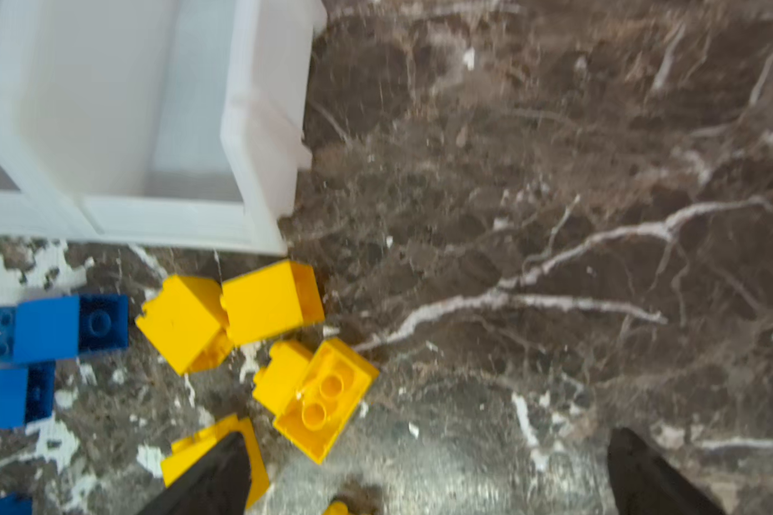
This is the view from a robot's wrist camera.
> If the end effector travels 7 centimetres straight along where it's pointed, does it stop short of the blue lego near (12, 396)? Reply YES or NO.
YES
> Relative to the gripper, how far over to the left or right is the blue brick near (75, 326)?
It comes to 18.8 centimetres left.
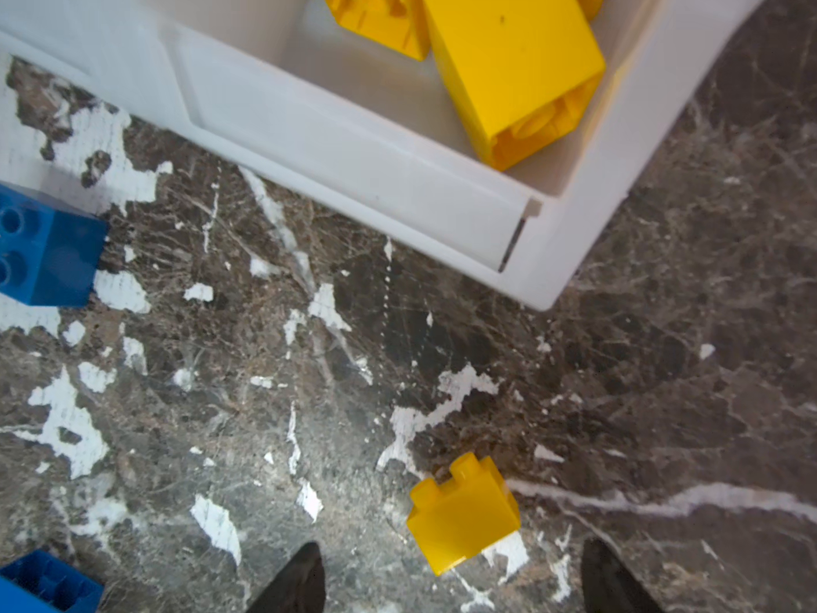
> If the end effector travels 3.6 centimetres straight along where it's pointed, does it stop short of the small blue square brick near (26, 247)? Reply YES or NO.
YES
> Relative to the gripper, how far over to the left or right is the small blue square brick near (26, 247)?
It comes to 13.7 centimetres left.
